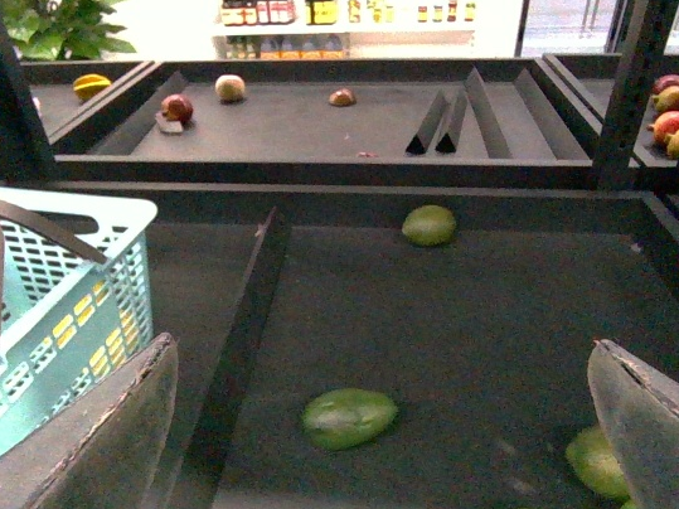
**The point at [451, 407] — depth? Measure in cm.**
57.6 cm

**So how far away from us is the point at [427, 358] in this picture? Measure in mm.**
642 mm

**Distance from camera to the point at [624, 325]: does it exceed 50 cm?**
Yes

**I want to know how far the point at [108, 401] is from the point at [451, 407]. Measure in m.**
0.547 m

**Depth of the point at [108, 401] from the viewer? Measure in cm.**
7.8 cm

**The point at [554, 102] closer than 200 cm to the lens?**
Yes

